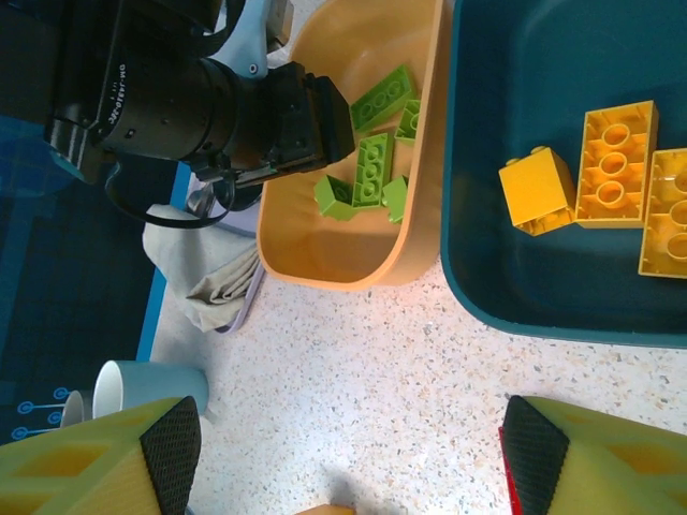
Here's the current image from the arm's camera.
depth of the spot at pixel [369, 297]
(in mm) ~358 millimetres.
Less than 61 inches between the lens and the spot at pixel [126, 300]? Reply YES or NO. YES.
